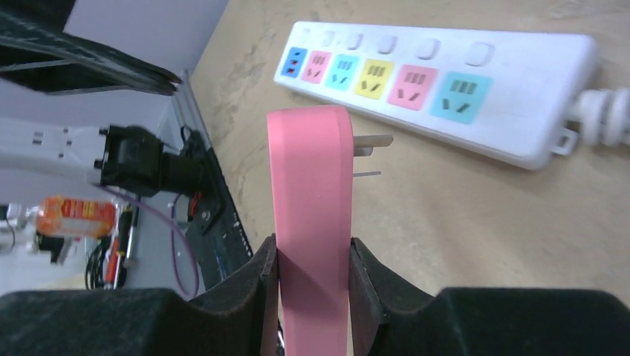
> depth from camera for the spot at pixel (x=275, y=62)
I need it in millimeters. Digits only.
455
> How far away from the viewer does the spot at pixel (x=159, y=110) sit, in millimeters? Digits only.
735
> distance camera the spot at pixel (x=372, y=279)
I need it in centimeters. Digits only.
8.6
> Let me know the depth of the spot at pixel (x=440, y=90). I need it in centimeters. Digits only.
23.4
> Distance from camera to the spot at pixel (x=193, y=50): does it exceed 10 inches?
Yep
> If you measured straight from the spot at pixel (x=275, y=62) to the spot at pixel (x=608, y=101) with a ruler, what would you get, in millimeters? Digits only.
379
